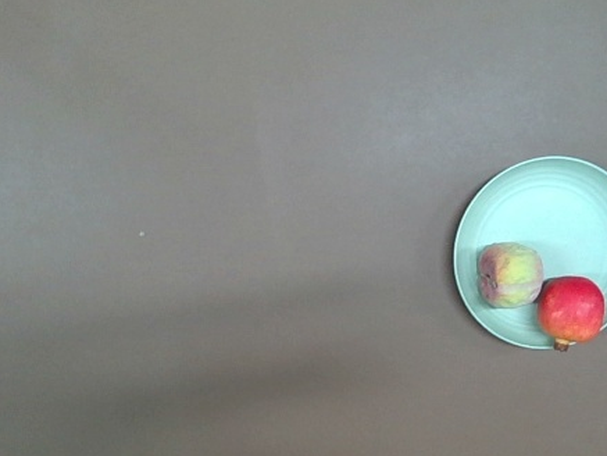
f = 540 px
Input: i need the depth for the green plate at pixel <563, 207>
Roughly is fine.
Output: Around 63 cm
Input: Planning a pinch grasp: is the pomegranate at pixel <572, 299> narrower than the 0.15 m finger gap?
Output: Yes
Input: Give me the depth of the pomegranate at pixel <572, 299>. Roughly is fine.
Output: Around 59 cm
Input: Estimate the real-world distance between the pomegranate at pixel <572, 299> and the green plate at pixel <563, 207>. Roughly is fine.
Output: Around 12 cm
